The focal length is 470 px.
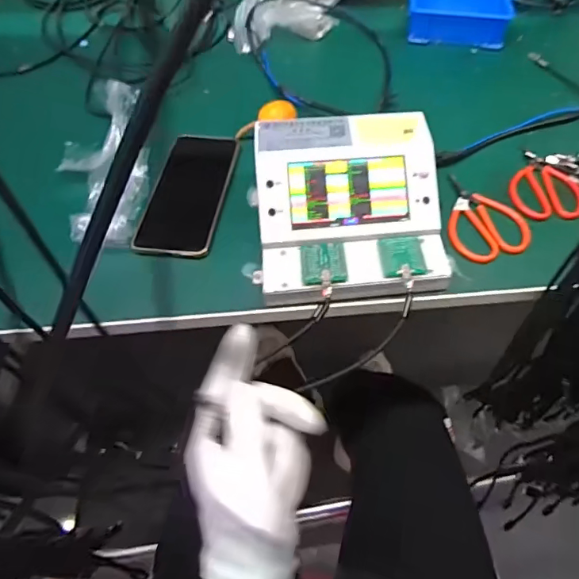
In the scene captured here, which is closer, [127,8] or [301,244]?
[301,244]

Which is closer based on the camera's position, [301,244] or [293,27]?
[301,244]

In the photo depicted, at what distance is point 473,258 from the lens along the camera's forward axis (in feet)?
1.488

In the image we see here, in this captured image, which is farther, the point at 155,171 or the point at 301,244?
the point at 155,171

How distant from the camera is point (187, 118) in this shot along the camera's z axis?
560 mm

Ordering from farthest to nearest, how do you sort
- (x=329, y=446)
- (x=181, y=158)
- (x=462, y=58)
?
(x=329, y=446) → (x=462, y=58) → (x=181, y=158)

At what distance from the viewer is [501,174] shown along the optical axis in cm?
49.7

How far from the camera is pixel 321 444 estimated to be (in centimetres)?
108.1

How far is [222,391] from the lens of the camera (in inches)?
13.75

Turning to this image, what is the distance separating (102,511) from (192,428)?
0.571 m

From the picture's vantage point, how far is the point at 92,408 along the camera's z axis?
2.510 ft

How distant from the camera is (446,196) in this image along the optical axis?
0.485 meters

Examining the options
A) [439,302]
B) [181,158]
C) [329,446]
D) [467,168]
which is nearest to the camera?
[439,302]

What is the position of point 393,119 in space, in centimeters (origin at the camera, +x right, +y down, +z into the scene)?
(10.2, -16.7, 43.1)

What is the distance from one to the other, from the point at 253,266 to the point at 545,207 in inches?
12.31

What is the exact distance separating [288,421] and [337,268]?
139 millimetres

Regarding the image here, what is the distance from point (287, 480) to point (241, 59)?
539mm

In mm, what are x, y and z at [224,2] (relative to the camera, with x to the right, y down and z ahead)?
(-102, -452, 693)

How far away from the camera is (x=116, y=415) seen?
803mm

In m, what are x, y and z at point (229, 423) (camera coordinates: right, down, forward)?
(-0.036, 0.083, 0.336)

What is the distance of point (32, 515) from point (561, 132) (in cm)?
82.9

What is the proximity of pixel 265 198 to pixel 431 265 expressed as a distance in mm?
165

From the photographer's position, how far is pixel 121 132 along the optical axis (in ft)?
1.739
